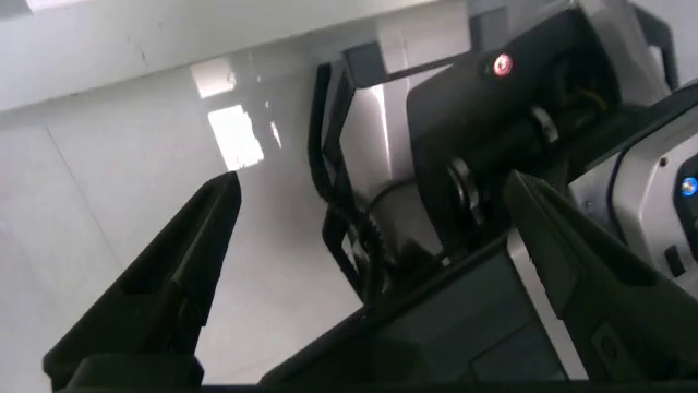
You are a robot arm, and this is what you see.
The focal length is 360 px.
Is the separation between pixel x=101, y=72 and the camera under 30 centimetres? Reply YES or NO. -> YES
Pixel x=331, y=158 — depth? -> Estimated at 42.7 centimetres.
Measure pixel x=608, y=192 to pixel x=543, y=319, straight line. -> About 10.5 centimetres, straight-line.
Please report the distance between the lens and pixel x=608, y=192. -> I'd say 26.0 centimetres.
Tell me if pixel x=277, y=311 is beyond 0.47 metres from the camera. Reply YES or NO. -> YES
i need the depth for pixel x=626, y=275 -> Depth: 8.3 centimetres.
